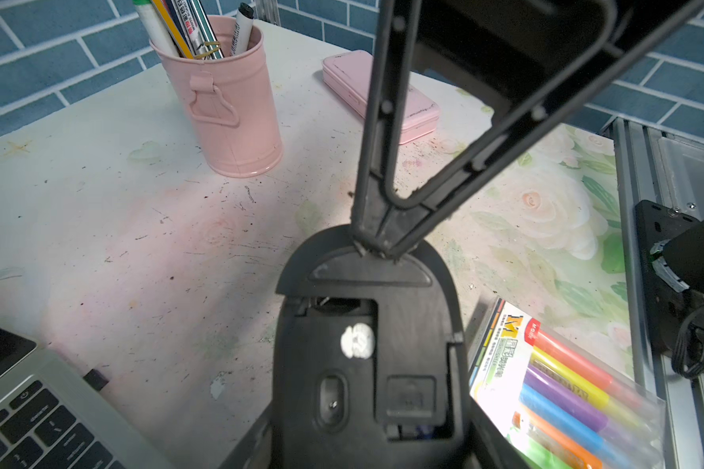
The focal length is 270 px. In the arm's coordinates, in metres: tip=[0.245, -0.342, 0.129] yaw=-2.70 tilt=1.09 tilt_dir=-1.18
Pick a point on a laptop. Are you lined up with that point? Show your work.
Laptop: pixel (61, 430)
Spot straight below the gripper: (355, 426)
Gap right in the picture: about -0.191 m
Gap up in the picture: about -0.004 m
Picture right, in the arm's axes = (cos(yaw), sin(yaw)) = (cos(-2.70), sin(-2.70)) = (-0.904, -0.427)
Picture up, in the arm's axes = (-sin(yaw), cos(yaw)) = (0.427, -0.904)
Move = gap right * picture right + gap up * picture up = -0.191 * (-0.904, -0.427) + (-0.004) * (0.427, -0.904) = (0.171, 0.085) m
Target = tip + move = (0.245, -0.342) + (0.171, 0.085) = (0.416, -0.257) m
Distance to move = sqrt(0.171^2 + 0.085^2) = 0.191 m
Lined up (within 0.02 m)? 0.191 >= 0.02, so no
